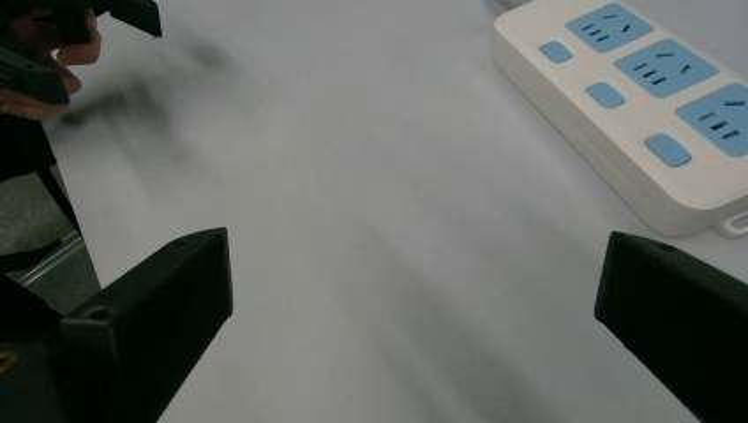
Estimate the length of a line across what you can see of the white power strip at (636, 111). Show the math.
Real size ≈ 7.6 cm
Edges: (586, 159), (700, 52)
Size in the image = √((700 − 586)² + (159 − 52)²) = 156 px
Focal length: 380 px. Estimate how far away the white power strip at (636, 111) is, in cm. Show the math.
Depth = focal length × real size / size in the image = 380 × 7.6 / 156 = 18.5 cm
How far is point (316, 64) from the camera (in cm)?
31.0
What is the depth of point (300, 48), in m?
0.327
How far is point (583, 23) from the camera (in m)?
0.223
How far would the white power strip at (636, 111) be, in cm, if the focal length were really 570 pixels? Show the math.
Depth = focal length × real size / size in the image = 570 × 7.6 / 156 = 27.8 cm
